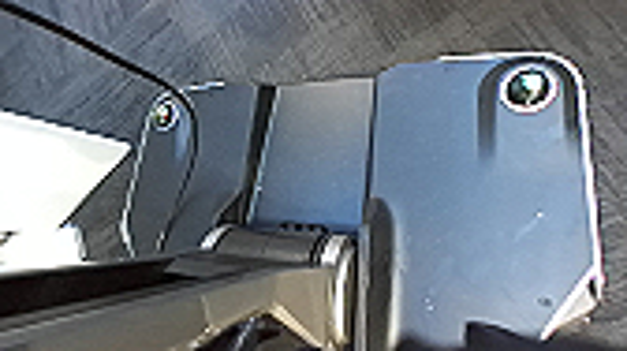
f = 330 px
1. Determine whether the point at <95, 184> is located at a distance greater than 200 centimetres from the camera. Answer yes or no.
No
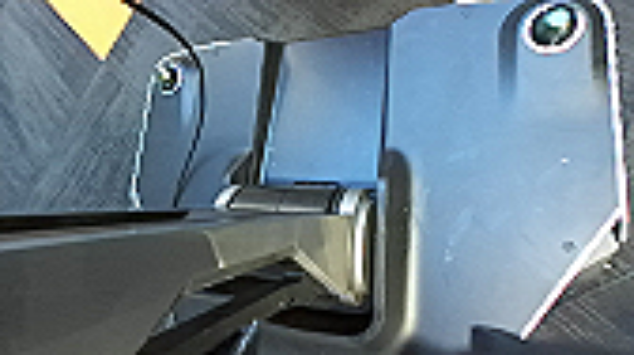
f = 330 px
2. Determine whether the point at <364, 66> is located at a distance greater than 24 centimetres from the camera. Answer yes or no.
Yes
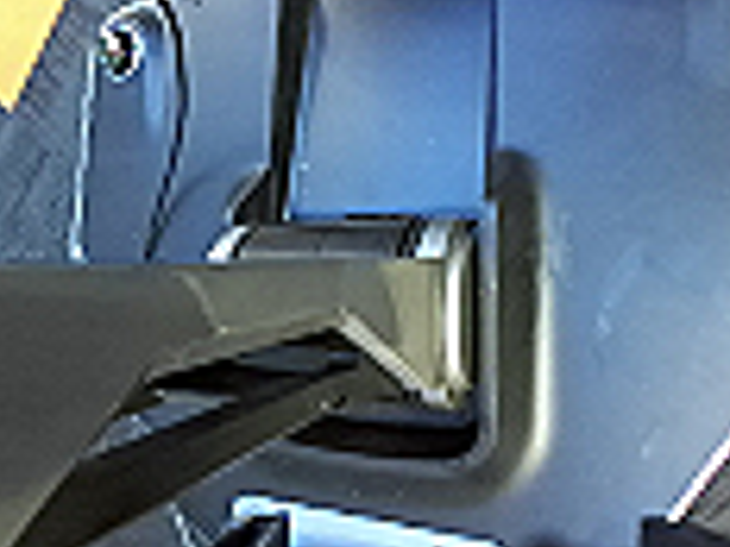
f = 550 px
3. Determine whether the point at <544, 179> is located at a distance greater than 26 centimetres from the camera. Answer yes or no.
Yes
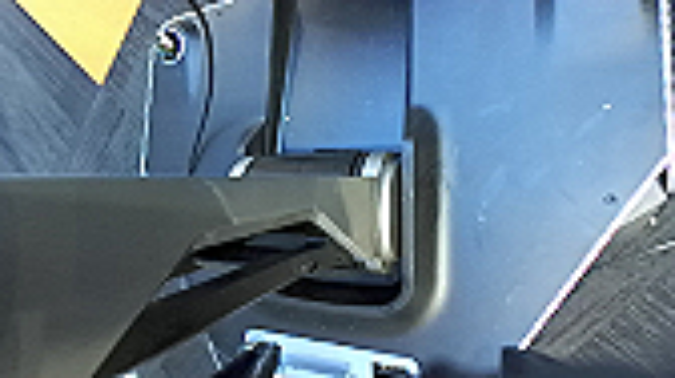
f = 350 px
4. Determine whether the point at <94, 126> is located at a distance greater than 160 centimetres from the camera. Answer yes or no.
No
